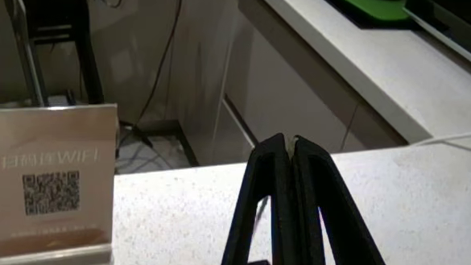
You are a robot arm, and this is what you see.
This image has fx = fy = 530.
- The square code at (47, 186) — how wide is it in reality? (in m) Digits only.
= 0.044
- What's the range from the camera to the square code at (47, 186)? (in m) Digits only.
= 0.425
